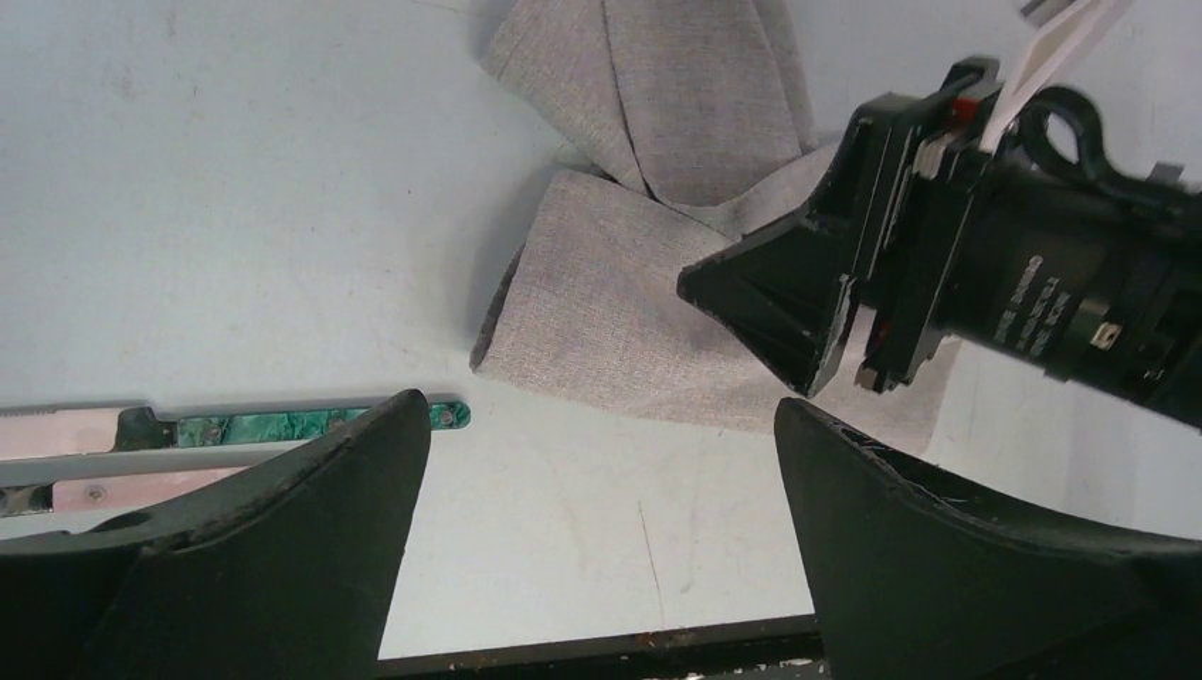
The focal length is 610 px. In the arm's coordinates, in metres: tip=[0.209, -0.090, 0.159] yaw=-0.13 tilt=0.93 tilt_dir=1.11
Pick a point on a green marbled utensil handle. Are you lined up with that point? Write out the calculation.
Green marbled utensil handle: pixel (294, 425)
Spot straight below the gripper: (487, 378)
Gap right in the picture ≈ -0.077 m
Gap up in the picture ≈ -0.019 m
Picture right, in the arm's axes = (cos(yaw), sin(yaw)) = (cos(-0.13), sin(-0.13)) = (0.992, -0.130)
Picture up, in the arm's axes = (-sin(yaw), cos(yaw)) = (0.130, 0.992)
Move = gap right × picture right + gap up × picture up = -0.077 × (0.992, -0.130) + (-0.019) × (0.130, 0.992) = (-0.079, -0.009) m
New position = tip + move = (0.209, -0.090) + (-0.079, -0.009) = (0.130, -0.099) m
Distance to move = √((-0.079)² + (-0.009)²) = 0.080 m
Lined up (within 0.02 m)? 0.080 ≥ 0.02, so no
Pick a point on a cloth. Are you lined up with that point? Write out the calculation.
Cloth: pixel (661, 78)
Spot straight below the gripper: (487, 378)
Gap right in the picture ≈ 0.100 m
Gap up in the picture ≈ 0.153 m
Picture right, in the arm's axes = (cos(yaw), sin(yaw)) = (cos(-0.13), sin(-0.13)) = (0.992, -0.130)
Picture up, in the arm's axes = (-sin(yaw), cos(yaw)) = (0.130, 0.992)
Move = gap right × picture right + gap up × picture up = 0.100 × (0.992, -0.130) + 0.153 × (0.130, 0.992) = (0.119, 0.139) m
New position = tip + move = (0.209, -0.090) + (0.119, 0.139) = (0.328, 0.049) m
Distance to move = √(0.119² + 0.139²) = 0.183 m
Lined up (within 0.02 m)? 0.183 ≥ 0.02, so no
